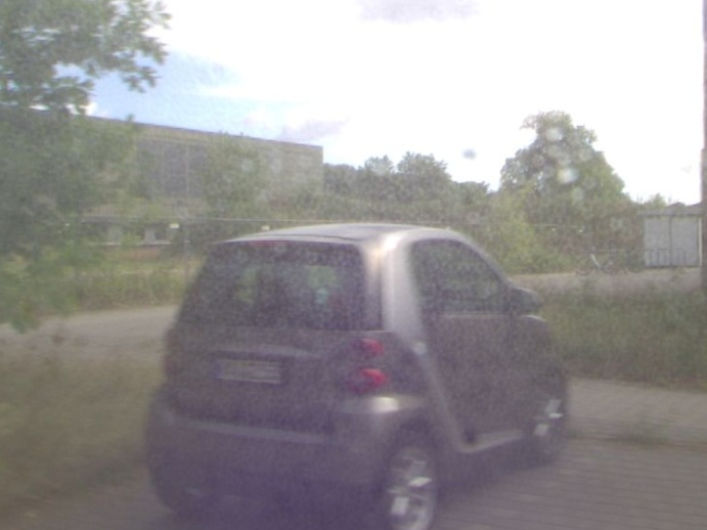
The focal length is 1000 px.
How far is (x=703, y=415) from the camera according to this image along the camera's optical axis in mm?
7799

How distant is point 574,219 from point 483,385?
67.8m

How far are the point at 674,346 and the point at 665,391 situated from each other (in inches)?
28.3

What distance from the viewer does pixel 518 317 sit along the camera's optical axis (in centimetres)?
612

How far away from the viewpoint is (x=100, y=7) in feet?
23.4

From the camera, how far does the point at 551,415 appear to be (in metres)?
6.54

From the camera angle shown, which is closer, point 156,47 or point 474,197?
point 156,47

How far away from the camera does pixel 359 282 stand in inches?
194

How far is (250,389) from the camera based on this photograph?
5120 millimetres

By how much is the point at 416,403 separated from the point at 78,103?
4470mm

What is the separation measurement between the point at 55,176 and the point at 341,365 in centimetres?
348

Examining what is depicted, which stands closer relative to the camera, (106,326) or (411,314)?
(411,314)

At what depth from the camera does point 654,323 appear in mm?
9968

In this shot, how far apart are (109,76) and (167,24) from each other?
2.04 ft

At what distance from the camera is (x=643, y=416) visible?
7.81 meters

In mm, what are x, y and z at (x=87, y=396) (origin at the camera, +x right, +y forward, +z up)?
(-2260, 8671, -1073)

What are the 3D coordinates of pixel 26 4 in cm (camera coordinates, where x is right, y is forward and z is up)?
(-225, 697, 172)

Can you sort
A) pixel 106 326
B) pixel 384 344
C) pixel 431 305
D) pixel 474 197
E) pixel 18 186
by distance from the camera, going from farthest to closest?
pixel 474 197, pixel 106 326, pixel 18 186, pixel 431 305, pixel 384 344

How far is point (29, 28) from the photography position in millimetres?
7507

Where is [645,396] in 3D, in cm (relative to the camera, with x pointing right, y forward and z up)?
(255, 869, -110)

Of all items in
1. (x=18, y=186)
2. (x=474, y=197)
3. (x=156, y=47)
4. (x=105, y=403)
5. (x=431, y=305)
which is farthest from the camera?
(x=474, y=197)

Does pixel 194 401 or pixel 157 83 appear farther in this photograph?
pixel 157 83

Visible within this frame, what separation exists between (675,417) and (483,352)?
2747 millimetres
